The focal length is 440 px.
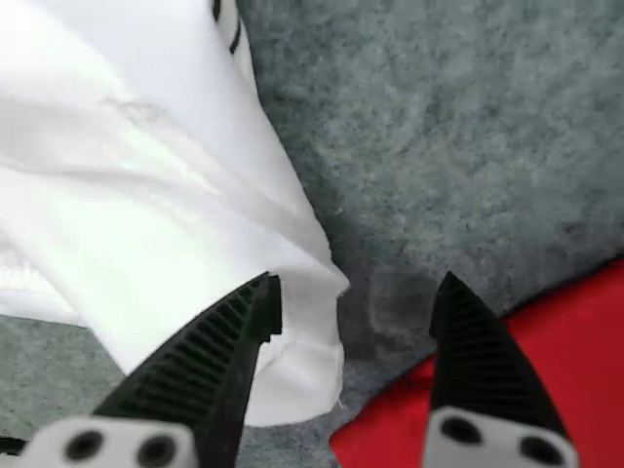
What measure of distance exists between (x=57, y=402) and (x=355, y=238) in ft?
0.541

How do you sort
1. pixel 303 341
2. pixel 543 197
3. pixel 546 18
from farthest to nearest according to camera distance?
pixel 303 341 → pixel 543 197 → pixel 546 18

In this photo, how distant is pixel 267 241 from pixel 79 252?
0.065 meters

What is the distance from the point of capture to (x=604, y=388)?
148 mm

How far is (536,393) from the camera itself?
8.3 centimetres

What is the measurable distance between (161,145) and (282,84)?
0.125 feet

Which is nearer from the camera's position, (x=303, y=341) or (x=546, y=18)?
(x=546, y=18)

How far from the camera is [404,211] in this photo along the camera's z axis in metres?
0.135

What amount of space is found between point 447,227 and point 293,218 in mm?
48

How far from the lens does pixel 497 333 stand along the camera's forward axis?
100 mm

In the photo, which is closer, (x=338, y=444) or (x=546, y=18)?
(x=546, y=18)

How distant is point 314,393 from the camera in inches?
6.41

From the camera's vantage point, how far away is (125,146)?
127 millimetres

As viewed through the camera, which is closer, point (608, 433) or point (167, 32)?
point (167, 32)

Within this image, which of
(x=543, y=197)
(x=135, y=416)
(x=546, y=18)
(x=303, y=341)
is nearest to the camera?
(x=135, y=416)

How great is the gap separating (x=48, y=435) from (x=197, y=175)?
0.246 feet

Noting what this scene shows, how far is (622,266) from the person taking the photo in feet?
0.429

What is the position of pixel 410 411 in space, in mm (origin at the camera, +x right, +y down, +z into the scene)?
(36, 63, 152)

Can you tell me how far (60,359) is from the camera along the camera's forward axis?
189mm

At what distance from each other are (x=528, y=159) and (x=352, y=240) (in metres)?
0.056

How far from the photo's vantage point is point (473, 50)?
0.362 feet

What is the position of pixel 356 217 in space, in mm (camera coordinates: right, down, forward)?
(16, -3, 138)

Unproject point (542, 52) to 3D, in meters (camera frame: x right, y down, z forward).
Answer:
(0.058, -0.043, 0.109)
